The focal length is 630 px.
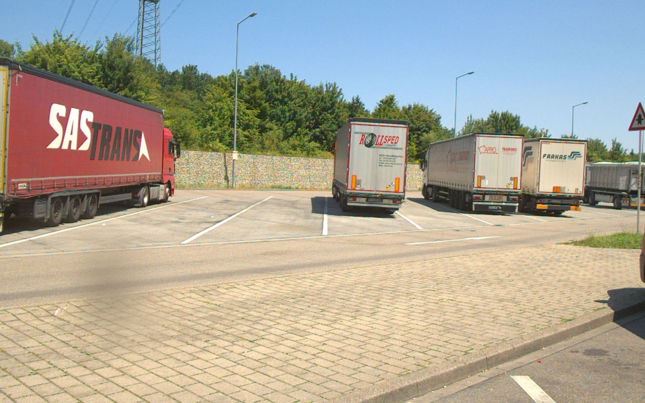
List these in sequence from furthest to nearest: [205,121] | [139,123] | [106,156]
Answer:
[205,121], [139,123], [106,156]

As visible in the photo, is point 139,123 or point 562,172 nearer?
point 139,123

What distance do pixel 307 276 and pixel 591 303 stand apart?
3.87 m

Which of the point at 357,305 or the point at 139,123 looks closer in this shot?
the point at 357,305

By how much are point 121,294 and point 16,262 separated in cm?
449

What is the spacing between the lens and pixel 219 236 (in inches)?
685

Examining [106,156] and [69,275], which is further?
[106,156]

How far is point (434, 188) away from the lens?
141 ft

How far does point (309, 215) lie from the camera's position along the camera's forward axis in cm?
2588

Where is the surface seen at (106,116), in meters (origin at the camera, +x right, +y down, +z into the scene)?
(-7.19, -2.70, 21.01)

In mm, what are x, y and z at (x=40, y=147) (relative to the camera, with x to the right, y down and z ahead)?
(-7362, -1362, 16529)

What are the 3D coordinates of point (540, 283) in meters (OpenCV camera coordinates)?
(3.22, 1.16, 9.21)

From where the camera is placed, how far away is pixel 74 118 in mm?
18428

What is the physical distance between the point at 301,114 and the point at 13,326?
173ft

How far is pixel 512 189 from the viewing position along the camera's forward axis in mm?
31897

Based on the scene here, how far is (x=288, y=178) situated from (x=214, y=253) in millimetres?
39539

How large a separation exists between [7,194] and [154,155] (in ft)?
39.6

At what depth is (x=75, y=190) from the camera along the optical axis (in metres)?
18.9

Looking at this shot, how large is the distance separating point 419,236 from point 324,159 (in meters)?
37.9

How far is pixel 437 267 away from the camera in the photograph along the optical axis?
10483 mm

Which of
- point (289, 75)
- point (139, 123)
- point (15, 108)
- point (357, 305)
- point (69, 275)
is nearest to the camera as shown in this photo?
point (357, 305)

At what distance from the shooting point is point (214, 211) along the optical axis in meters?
26.0

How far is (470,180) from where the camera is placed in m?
32.2
